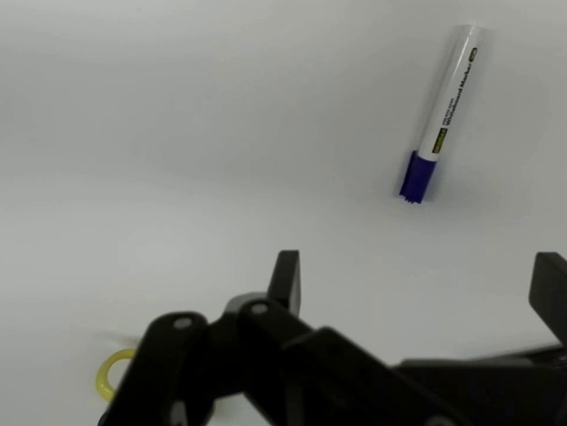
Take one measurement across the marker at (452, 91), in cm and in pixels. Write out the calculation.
Real span ~ 13.1 cm
Edges: (409, 202), (478, 27)
Span in the image = sqrt((478 - 409)**2 + (202 - 27)**2) = 188 px
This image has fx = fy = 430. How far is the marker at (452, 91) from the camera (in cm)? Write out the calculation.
Distance from the camera = focal length * real span / span in the image = 430 * 13.1 / 188 = 30.0 cm
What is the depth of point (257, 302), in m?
0.116
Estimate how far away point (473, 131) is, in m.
0.324
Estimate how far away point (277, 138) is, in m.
0.350
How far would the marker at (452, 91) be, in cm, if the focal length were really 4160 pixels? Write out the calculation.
Distance from the camera = focal length * real span / span in the image = 4160 * 13.1 / 188 = 289.9 cm
